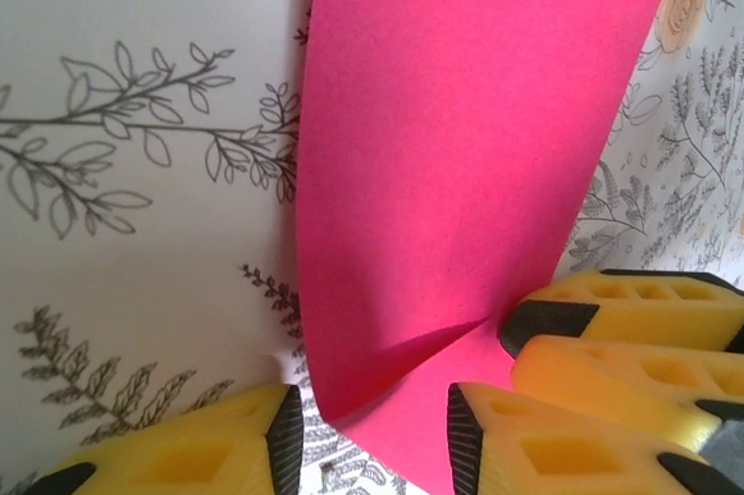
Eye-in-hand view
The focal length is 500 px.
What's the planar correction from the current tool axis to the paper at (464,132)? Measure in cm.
Move the gripper 1.8 cm right and 4.5 cm up.
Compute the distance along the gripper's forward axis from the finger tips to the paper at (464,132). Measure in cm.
About 2.7 cm.
